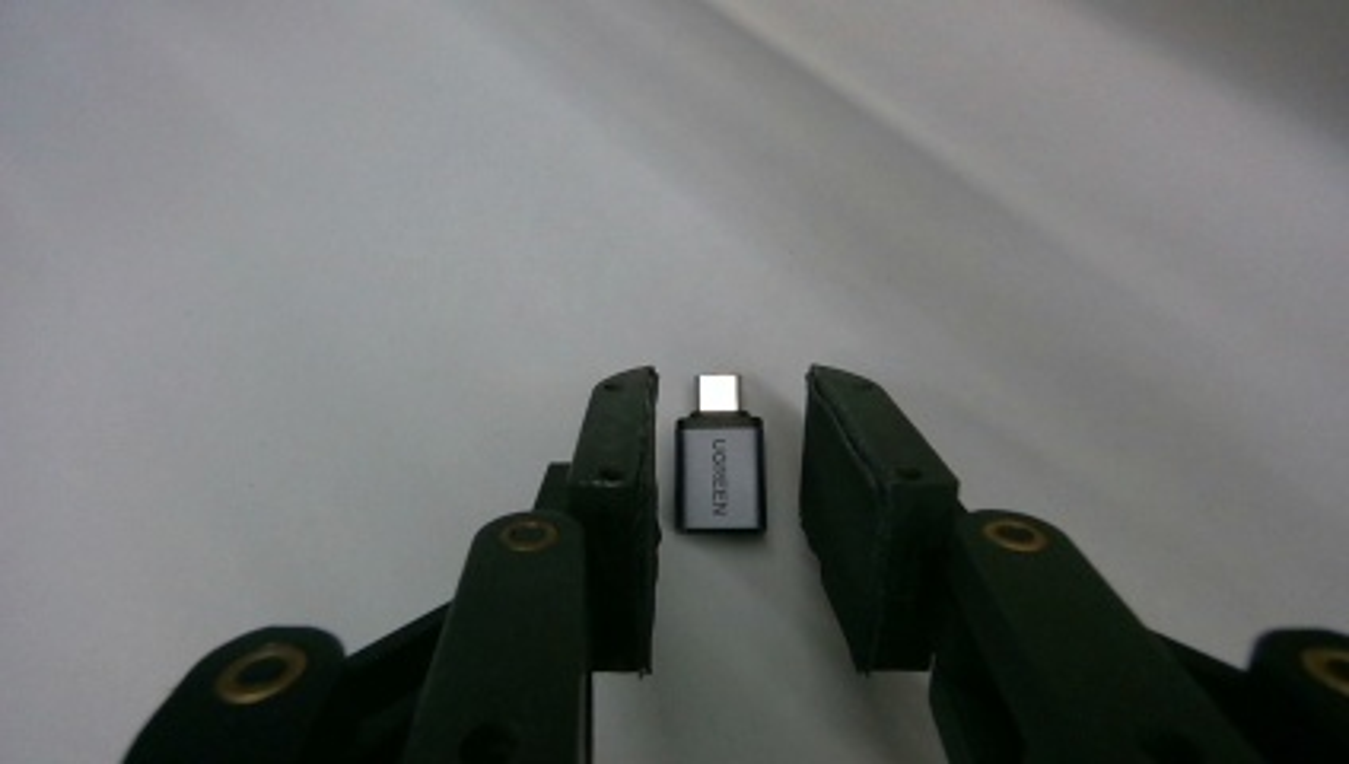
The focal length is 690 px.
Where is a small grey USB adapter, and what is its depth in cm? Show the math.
Location: (717, 434)
Opposite edges: (720, 377), (720, 530)
Size in pixels = 530 - 377 = 153 px
True size: about 2.5 cm
Distance from the camera = focal length * true size / size in pixels = 690 * 2.5 / 153 = 11.3 cm
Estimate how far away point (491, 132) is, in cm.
14.4
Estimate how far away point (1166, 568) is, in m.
0.104
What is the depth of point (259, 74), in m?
0.156
